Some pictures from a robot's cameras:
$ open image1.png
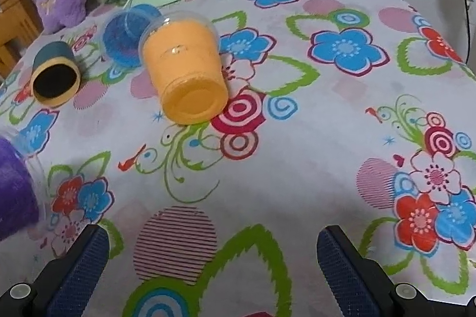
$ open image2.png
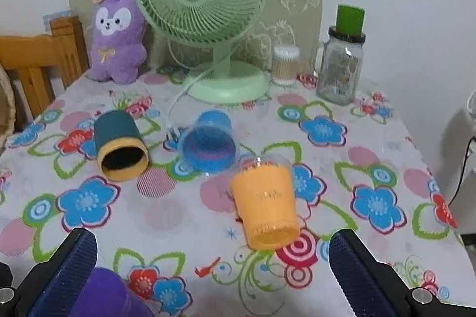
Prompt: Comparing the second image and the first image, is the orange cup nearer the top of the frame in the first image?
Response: Yes

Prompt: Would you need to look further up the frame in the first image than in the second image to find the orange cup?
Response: Yes

